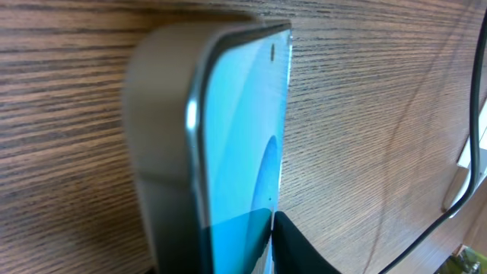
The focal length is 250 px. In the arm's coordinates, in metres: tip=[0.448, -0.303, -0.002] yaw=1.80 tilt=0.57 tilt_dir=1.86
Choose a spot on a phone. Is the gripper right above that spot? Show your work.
Phone: pixel (232, 67)
Spot straight below the gripper: (227, 208)
Gap right in the image: about -0.005 m (measured parallel to the ground, though from here the point appears right of the landing spot)
Gap up in the image: about 0.060 m
Image right, in the arm's axes = (cos(yaw), sin(yaw)) = (cos(1.80), sin(1.80)) = (-0.227, 0.974)
Image up, in the arm's axes = (-sin(yaw), cos(yaw)) = (-0.974, -0.227)
Move = gap right * image right + gap up * image up = -0.005 * (-0.227, 0.974) + 0.060 * (-0.974, -0.227) = (-0.057, -0.018) m
Target = tip + move = (0.448, -0.303) + (-0.057, -0.018) = (0.391, -0.321) m
Distance to move = sqrt((-0.057)^2 + (-0.018)^2) = 0.060 m
Lined up (within 0.02 m)? 0.060 >= 0.02, so no
